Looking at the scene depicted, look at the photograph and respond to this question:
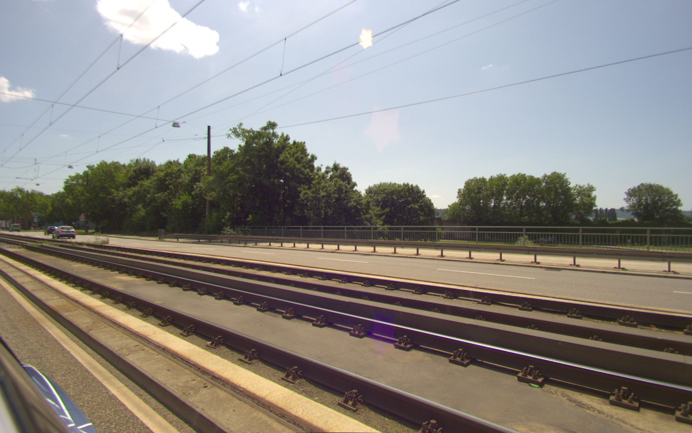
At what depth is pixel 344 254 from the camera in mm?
19944

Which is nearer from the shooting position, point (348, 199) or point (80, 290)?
point (80, 290)

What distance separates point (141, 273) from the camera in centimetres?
1008

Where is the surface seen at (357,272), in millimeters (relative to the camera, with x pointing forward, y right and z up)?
(11464, 539, -1765)

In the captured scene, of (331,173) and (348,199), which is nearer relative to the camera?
(348,199)

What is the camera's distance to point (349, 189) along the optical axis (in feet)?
105

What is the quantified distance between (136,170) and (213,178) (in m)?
47.9

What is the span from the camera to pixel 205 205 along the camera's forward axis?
41.0 m

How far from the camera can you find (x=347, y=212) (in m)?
31.6

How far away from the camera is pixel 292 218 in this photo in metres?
35.7

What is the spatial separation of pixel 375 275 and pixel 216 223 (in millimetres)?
30347

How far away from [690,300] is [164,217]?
165ft

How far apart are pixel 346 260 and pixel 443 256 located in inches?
197

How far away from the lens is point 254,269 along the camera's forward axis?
11.6 meters

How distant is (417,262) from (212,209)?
36.3 metres

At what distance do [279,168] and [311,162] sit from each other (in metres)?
3.95

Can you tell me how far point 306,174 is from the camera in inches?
1343

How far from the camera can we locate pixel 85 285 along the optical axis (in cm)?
825

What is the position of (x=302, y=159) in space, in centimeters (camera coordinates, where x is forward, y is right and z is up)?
(3729, -391, 564)

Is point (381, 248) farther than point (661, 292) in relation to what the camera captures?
Yes

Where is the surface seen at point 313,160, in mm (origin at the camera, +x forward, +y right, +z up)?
(36178, -2748, 5373)

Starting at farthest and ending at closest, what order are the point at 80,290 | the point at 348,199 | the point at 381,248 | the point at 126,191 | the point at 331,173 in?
the point at 126,191 > the point at 331,173 > the point at 348,199 > the point at 381,248 > the point at 80,290

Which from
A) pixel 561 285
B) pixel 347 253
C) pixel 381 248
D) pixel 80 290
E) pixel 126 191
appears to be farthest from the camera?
pixel 126 191
